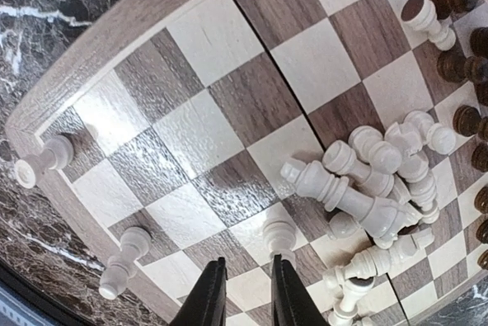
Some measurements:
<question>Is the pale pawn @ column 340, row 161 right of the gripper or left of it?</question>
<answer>Right.</answer>
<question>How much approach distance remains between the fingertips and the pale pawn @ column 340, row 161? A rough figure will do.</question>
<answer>3 cm.</answer>
